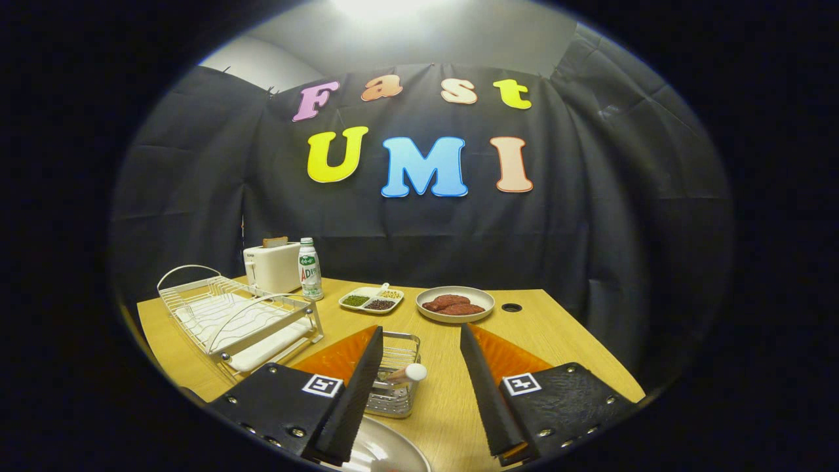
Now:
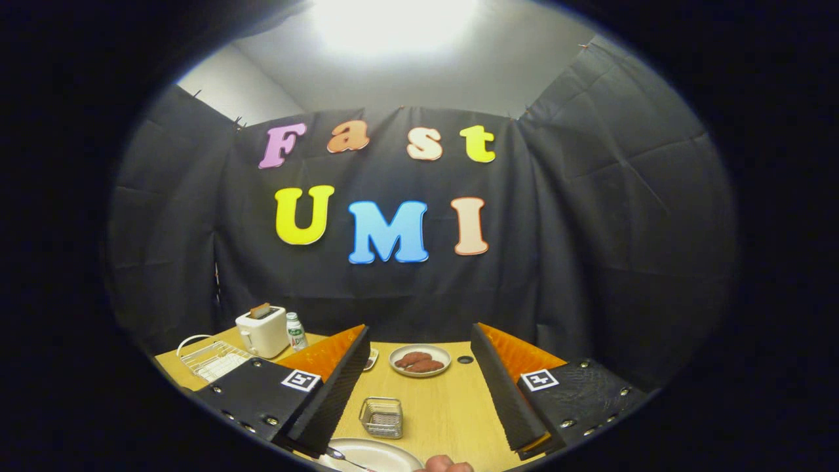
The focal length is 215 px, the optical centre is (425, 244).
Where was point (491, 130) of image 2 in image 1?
[524, 84]
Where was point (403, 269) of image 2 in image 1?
[440, 204]
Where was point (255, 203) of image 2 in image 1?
[288, 151]
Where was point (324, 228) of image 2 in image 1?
[356, 164]
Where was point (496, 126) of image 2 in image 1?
[528, 81]
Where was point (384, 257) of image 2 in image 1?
[419, 190]
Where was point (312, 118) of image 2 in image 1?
[345, 77]
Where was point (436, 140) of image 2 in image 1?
[470, 89]
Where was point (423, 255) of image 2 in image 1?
[462, 190]
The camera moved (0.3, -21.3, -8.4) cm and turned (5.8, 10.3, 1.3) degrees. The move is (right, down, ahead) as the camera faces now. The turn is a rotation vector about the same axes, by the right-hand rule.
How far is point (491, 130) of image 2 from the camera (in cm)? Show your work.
Match in image 1: (524, 84)
Lens distortion: too large to triangulate
Depth by eye: about 101.9 cm
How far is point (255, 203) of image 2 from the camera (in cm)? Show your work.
Match in image 1: (288, 151)
Lens distortion: too large to triangulate
Depth by eye: about 82.1 cm
